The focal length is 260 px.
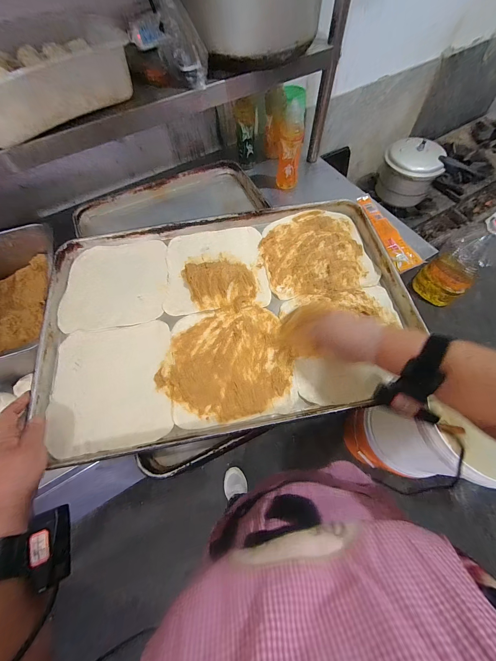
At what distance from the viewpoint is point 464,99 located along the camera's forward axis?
1.552 m

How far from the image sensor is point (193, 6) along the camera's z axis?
541mm

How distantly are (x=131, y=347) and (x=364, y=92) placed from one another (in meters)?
1.525

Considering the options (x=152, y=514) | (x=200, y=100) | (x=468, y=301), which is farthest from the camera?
(x=468, y=301)

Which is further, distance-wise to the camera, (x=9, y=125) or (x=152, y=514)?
(x=152, y=514)

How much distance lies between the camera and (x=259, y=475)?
1195 millimetres

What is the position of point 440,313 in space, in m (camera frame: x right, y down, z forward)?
(1.192, -0.103, 1.616)

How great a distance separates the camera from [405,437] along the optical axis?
0.767 m

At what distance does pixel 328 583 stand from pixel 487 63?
94.74 inches

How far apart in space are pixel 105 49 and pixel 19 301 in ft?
1.911

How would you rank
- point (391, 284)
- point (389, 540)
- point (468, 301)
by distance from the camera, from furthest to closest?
point (468, 301) → point (391, 284) → point (389, 540)

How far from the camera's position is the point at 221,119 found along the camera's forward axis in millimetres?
936

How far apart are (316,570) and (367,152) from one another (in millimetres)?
1775

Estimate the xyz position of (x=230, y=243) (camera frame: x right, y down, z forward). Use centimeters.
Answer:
(-3.5, -17.5, 52.3)

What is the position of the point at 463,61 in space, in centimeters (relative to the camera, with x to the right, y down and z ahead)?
(112.8, -140.9, 136.6)

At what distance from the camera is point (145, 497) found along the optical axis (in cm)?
116.6

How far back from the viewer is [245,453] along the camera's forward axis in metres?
1.231

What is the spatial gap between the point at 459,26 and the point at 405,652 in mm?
2281

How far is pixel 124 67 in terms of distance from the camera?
0.533 metres

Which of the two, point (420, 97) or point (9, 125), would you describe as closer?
point (9, 125)

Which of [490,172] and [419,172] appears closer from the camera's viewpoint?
[419,172]

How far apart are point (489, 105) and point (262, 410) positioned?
2593 mm

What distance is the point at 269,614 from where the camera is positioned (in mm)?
190
